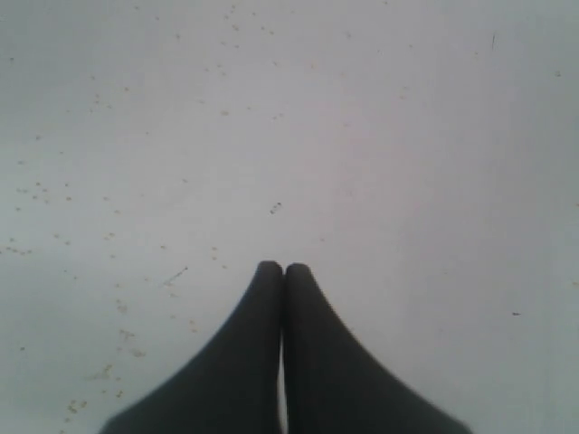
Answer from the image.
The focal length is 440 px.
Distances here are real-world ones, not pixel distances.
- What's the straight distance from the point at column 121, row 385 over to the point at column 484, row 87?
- approx. 26.4 cm
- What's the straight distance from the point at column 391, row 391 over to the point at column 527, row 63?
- approx. 27.2 cm
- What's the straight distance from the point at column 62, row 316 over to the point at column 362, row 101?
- approx. 20.2 cm
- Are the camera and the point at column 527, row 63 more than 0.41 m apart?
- nope
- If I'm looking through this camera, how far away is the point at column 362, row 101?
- approx. 26.5 cm
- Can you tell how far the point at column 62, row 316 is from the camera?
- approx. 23.4 cm
